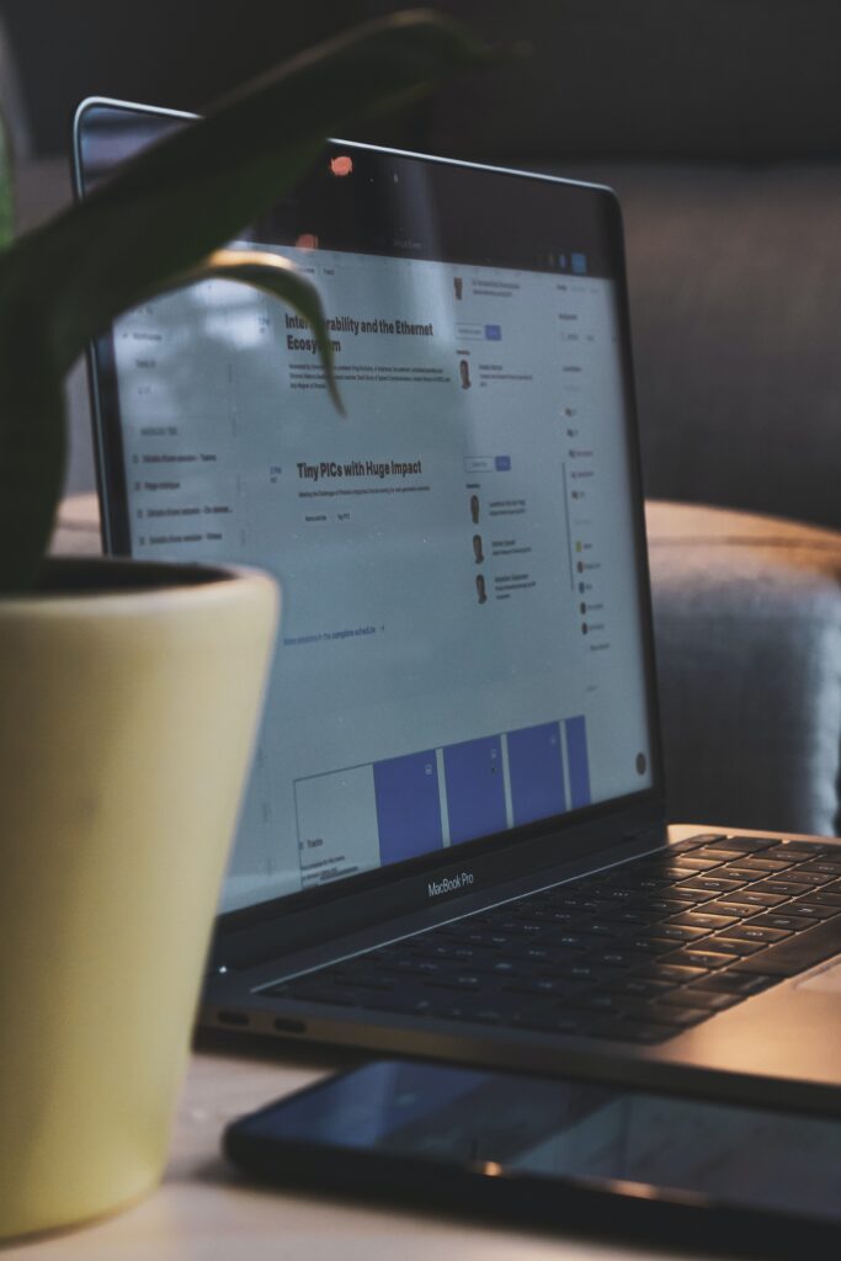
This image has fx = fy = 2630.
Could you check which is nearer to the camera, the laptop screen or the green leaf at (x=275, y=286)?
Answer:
green leaf
